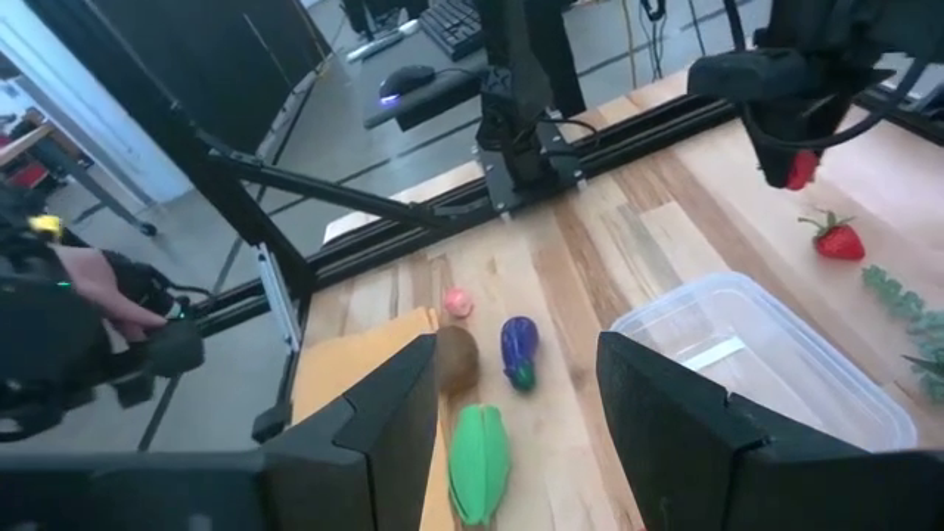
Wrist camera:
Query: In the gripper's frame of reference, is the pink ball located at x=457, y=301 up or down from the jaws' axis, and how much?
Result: Down: 16.7 centimeters
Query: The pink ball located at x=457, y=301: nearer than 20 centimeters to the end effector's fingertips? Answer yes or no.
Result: No
